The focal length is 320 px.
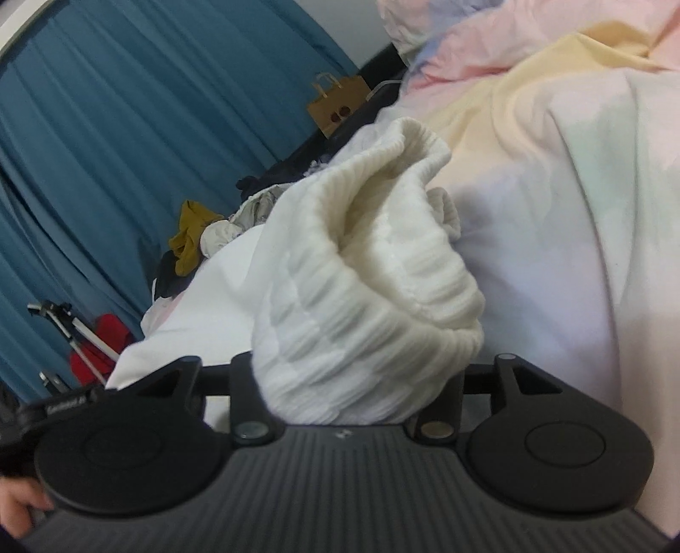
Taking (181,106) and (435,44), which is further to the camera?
(181,106)

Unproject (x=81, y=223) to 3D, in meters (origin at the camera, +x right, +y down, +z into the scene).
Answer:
(-1.276, -0.206, 1.124)

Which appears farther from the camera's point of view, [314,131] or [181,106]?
[314,131]

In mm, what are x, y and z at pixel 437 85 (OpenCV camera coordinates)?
(160, -313, 469)

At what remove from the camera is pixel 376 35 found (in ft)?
4.22

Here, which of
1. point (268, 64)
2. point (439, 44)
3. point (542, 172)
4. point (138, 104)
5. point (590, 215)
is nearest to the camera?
point (590, 215)

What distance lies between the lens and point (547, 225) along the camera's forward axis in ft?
0.51

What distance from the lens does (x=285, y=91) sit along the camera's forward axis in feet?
4.77

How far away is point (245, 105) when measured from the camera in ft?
4.54

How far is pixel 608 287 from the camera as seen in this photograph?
10.9 centimetres

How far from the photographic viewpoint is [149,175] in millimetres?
1252

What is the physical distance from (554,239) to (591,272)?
0.03 m

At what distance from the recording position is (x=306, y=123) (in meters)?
1.53

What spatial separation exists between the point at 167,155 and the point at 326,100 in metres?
0.79

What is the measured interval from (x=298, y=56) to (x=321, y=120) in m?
0.51

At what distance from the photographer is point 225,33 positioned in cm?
124.5

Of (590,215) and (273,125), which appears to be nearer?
(590,215)

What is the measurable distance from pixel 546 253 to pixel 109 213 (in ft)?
5.36

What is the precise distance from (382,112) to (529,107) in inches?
15.75

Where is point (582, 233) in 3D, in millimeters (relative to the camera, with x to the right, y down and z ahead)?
(125, -17, 133)

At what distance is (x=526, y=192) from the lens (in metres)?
0.18

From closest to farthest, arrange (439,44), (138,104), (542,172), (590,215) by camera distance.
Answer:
(590,215) → (542,172) → (439,44) → (138,104)

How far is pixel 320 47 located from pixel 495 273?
1.82 meters
